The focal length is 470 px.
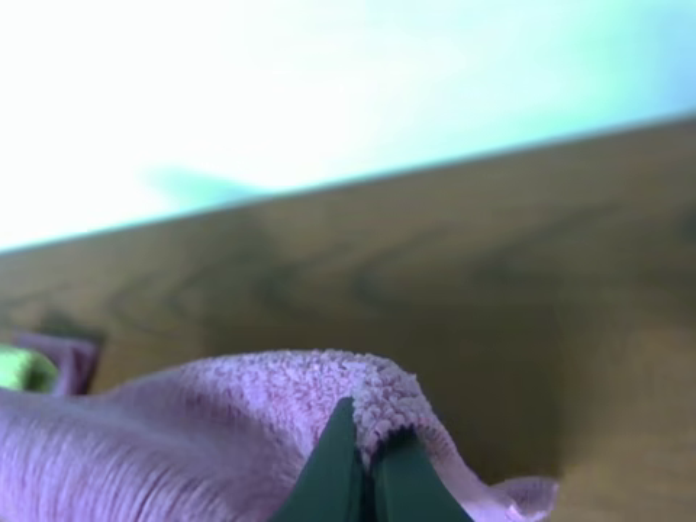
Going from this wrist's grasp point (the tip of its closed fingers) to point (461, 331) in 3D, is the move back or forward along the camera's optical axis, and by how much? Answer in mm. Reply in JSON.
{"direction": "forward", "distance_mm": 236}

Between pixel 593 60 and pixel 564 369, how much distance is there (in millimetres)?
209

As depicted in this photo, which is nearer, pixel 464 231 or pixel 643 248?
pixel 643 248

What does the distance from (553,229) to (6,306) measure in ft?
2.107

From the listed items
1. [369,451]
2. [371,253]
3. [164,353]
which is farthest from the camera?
[164,353]

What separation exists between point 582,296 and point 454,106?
17.2cm

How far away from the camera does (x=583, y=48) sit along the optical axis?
12.12 inches

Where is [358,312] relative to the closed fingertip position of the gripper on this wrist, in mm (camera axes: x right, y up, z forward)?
(6, -6, 279)

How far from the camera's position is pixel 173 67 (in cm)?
38.2

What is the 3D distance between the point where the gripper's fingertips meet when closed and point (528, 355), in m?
0.241

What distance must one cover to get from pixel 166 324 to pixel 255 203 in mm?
148

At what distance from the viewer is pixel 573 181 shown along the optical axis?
343 mm

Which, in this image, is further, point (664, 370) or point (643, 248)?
point (643, 248)

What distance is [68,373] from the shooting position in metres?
0.461

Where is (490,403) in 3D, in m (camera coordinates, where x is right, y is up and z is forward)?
(0.092, -0.092, 0.301)

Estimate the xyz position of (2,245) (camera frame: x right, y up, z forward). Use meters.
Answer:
(-0.498, 0.022, 0.686)

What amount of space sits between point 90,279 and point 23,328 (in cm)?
10.6

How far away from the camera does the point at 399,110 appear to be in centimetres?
37.8

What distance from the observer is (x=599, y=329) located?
11.48 inches

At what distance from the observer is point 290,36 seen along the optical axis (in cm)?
33.9

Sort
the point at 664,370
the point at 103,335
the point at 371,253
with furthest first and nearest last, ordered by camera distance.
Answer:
the point at 103,335, the point at 371,253, the point at 664,370

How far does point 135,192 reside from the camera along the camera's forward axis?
0.536 metres

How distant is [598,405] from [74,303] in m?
0.534

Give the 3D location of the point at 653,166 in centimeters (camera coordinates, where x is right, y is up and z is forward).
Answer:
(21.5, 6.7, 32.3)

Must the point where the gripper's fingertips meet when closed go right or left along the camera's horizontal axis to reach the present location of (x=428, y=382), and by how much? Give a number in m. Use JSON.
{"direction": "right", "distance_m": 0.054}

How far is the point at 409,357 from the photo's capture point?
0.340 m

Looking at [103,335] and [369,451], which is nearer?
[369,451]
